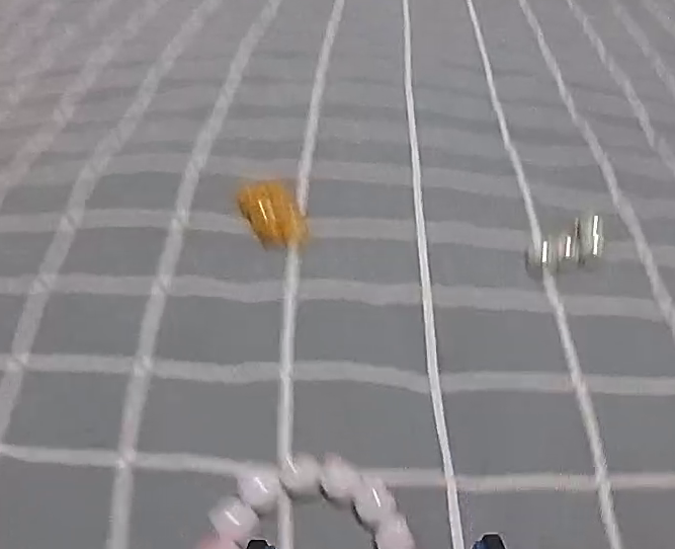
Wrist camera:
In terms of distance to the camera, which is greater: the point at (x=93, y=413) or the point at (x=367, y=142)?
the point at (x=367, y=142)
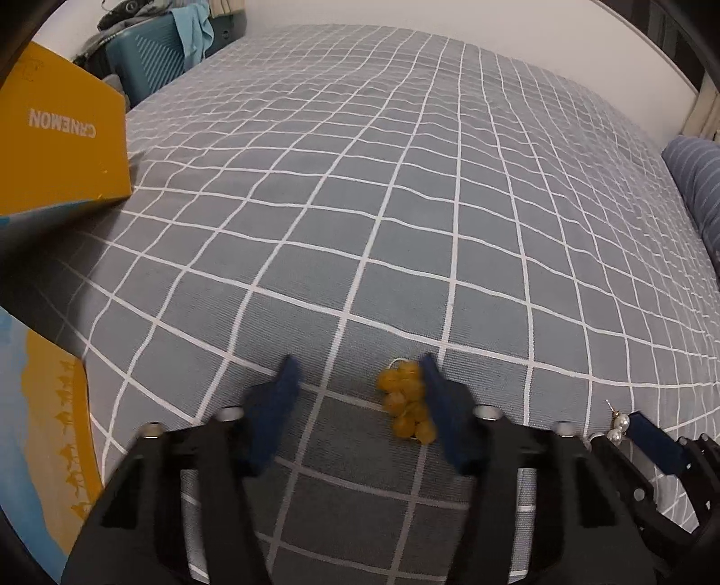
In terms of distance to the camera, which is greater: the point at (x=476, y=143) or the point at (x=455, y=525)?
the point at (x=476, y=143)
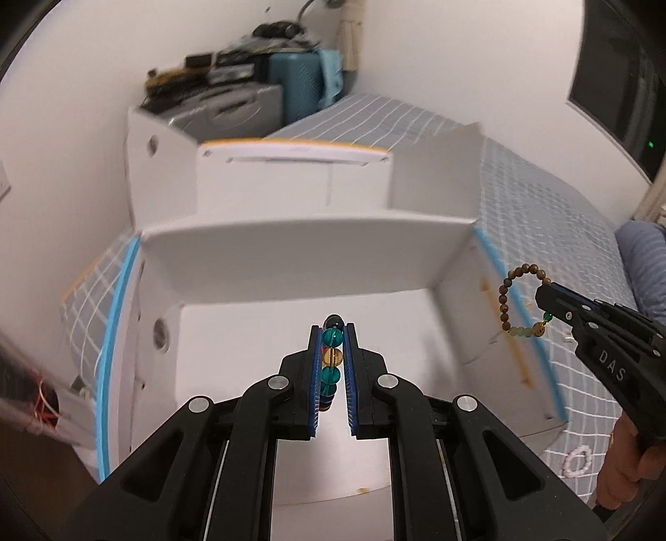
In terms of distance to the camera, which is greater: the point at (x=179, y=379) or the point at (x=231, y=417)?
the point at (x=179, y=379)
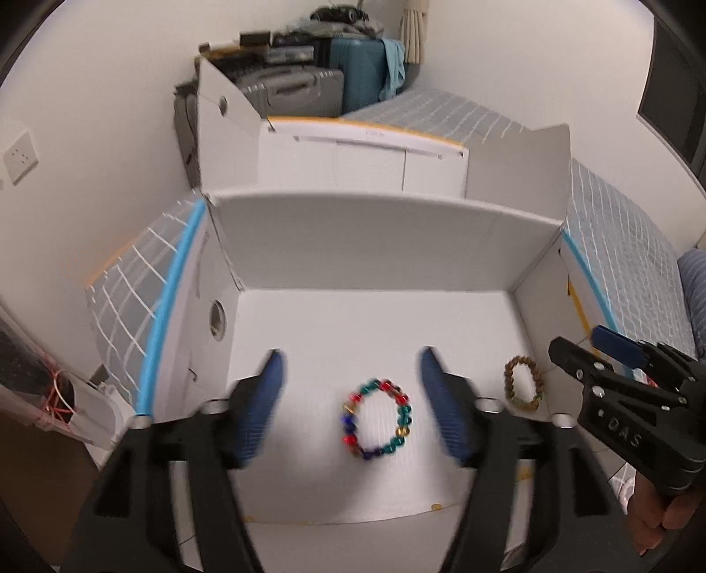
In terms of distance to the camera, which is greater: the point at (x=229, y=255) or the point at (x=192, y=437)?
the point at (x=229, y=255)
